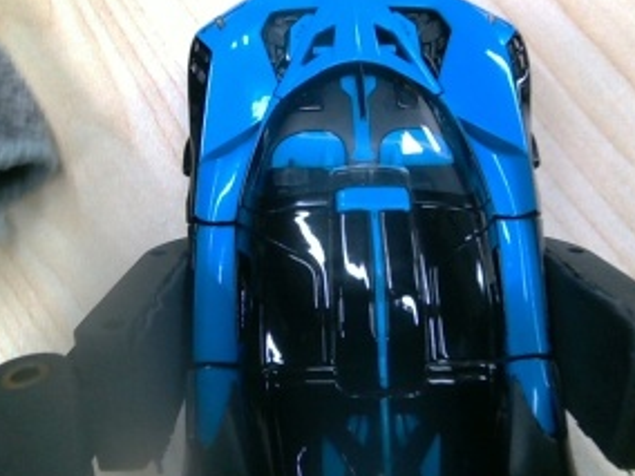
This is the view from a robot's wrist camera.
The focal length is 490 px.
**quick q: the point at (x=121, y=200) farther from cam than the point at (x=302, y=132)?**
Yes

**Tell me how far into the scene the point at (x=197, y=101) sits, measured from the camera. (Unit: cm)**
8.7

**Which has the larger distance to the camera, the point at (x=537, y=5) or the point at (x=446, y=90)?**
point at (x=537, y=5)

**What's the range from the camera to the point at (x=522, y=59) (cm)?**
8.8

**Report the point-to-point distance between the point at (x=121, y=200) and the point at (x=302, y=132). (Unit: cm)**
5.5

